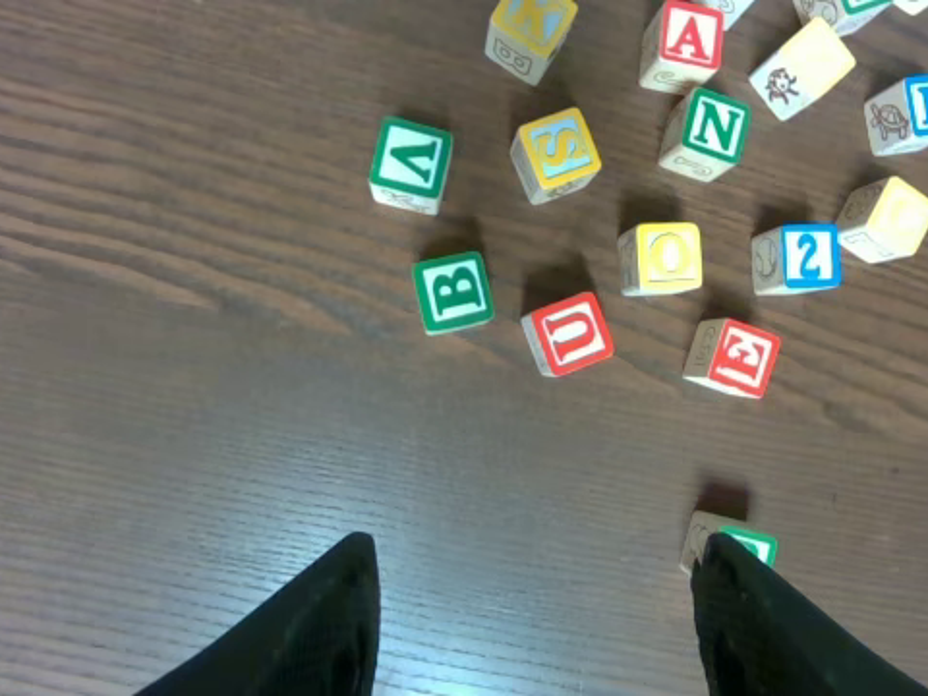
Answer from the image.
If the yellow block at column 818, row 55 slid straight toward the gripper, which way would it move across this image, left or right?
Left
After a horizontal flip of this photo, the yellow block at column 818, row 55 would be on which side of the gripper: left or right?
Left
